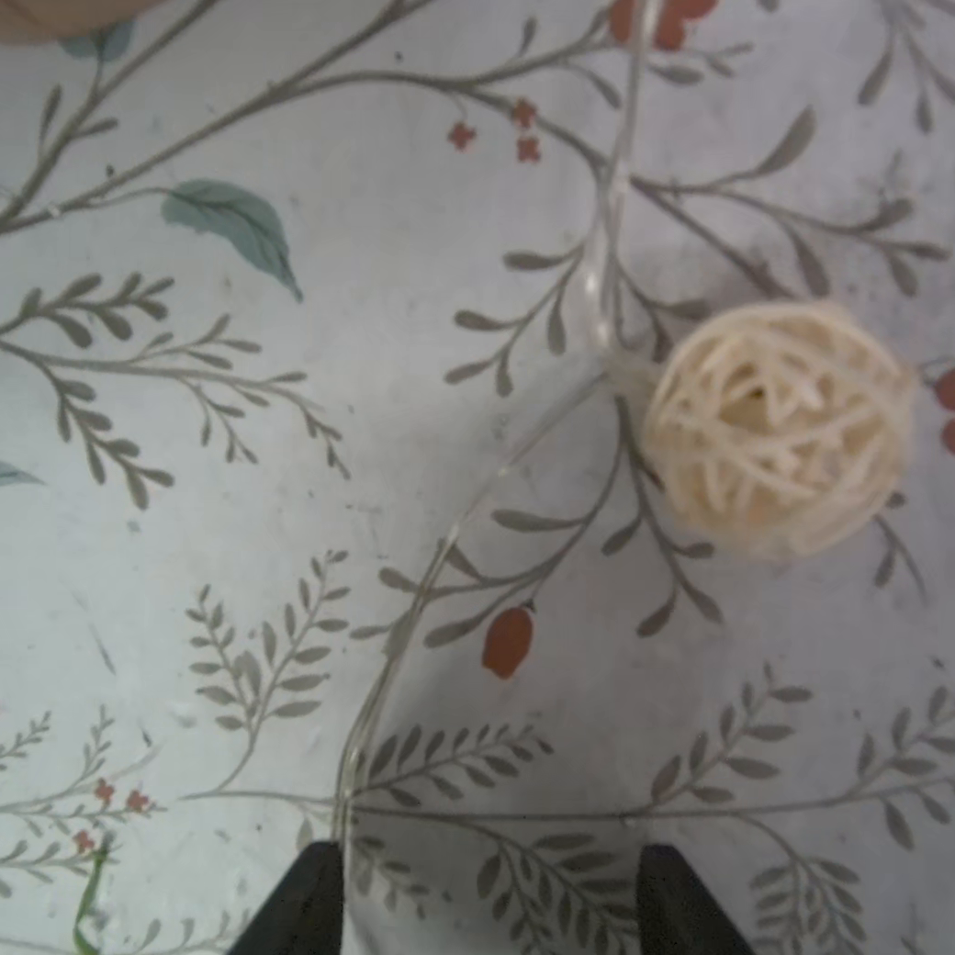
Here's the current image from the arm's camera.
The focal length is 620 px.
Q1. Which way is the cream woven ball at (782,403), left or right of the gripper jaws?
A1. Right

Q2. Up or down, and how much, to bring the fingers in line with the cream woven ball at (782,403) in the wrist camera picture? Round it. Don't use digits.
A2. Three inches up

